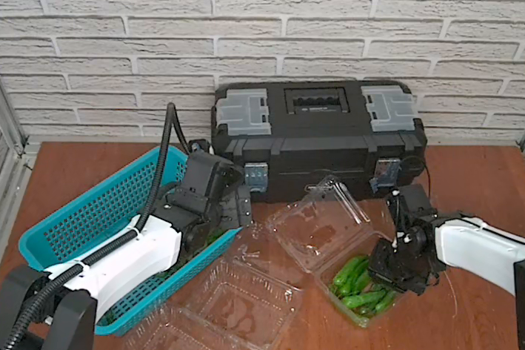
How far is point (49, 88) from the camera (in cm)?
117.0
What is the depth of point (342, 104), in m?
1.056
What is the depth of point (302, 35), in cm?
106.8
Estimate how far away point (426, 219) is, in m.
0.760
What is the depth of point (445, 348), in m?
0.929
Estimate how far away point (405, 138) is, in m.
1.003
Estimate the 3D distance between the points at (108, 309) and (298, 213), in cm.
52.0
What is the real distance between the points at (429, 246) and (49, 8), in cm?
81.0
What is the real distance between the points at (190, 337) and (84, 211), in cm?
30.9
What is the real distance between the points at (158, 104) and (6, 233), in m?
0.421
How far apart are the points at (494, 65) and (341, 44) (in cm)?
32.9
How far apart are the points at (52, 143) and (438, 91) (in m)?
0.875
